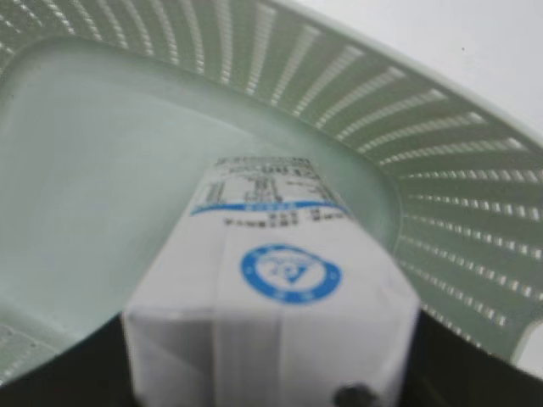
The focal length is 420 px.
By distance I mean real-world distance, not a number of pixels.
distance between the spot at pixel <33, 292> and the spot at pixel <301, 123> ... 138 mm
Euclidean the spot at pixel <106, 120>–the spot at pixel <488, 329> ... 165 mm
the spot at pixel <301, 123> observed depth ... 181 mm
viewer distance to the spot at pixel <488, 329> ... 136 mm
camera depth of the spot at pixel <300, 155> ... 182 mm
